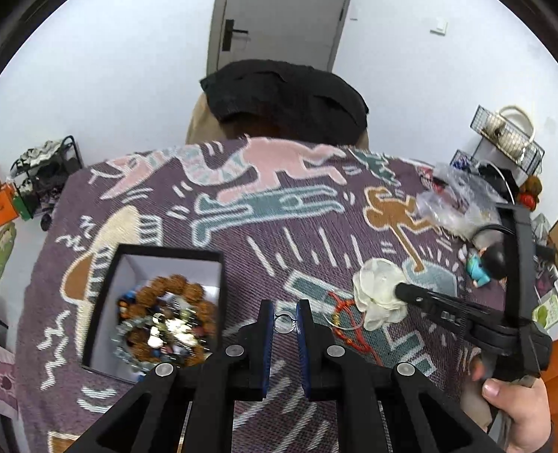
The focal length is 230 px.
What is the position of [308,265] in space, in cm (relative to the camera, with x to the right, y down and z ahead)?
(3.4, 4.5, 26.1)

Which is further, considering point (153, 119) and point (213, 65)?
point (153, 119)

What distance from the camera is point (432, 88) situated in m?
0.734

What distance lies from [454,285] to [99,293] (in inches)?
17.46

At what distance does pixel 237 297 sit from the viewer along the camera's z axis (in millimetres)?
219

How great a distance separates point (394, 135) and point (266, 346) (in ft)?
4.110

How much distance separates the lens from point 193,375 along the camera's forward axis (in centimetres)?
6.3

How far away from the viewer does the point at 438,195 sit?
0.379 meters

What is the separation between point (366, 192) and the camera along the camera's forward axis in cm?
39.5

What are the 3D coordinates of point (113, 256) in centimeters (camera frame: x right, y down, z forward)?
(-14.7, 2.3, 16.5)

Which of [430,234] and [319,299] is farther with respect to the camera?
[430,234]

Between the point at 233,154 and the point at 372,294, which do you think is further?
the point at 233,154

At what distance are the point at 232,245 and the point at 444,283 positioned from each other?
1.014ft

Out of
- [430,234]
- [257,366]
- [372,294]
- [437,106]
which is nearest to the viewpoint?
[257,366]

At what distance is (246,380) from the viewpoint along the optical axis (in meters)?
0.064

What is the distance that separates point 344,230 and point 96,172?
435mm

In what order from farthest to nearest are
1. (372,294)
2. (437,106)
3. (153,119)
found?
1. (153,119)
2. (437,106)
3. (372,294)

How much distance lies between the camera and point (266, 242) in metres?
0.276

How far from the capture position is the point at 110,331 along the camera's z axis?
0.139 metres

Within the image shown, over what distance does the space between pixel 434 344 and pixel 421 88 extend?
110.9 cm

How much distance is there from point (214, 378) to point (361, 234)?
29.3 centimetres

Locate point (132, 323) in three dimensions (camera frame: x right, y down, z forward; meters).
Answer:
(-0.121, 0.076, 0.148)

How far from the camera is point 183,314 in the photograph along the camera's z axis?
16.7cm
